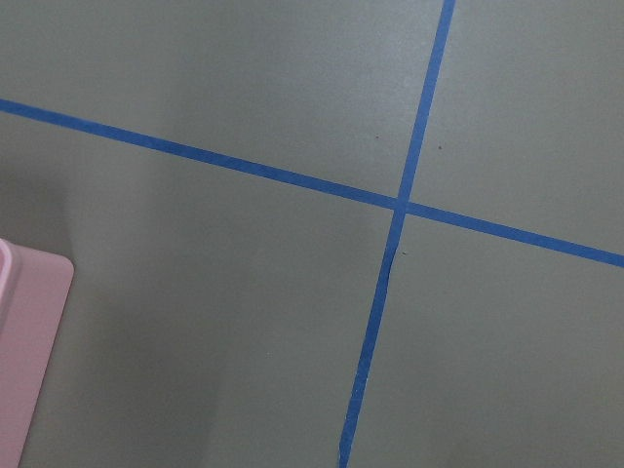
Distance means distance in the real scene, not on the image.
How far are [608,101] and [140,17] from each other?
0.411m

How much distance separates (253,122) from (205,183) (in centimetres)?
6.5

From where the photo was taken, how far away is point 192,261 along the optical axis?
1.191 feet

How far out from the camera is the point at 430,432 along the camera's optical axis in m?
0.361

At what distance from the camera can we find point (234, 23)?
383 millimetres

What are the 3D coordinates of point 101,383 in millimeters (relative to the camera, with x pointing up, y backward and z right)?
(-118, -350, -164)

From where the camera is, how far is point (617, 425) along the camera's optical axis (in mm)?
370

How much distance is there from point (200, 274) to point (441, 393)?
0.217 metres

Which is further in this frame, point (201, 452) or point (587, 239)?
point (587, 239)

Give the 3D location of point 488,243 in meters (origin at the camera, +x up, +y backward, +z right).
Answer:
(-0.009, -0.377, 0.148)

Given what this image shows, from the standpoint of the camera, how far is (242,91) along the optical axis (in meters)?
0.378

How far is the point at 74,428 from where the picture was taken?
34.6 cm

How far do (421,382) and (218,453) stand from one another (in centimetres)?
17.0

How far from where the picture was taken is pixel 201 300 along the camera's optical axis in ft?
1.183

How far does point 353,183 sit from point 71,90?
24.5cm

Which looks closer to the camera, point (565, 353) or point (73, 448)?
point (73, 448)

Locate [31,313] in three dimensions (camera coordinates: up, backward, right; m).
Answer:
(-0.054, -0.298, -0.186)

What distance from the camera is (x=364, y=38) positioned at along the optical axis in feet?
1.271

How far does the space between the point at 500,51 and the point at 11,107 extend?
1.365ft

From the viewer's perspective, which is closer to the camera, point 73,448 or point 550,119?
point 73,448

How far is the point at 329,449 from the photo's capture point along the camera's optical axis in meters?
0.355
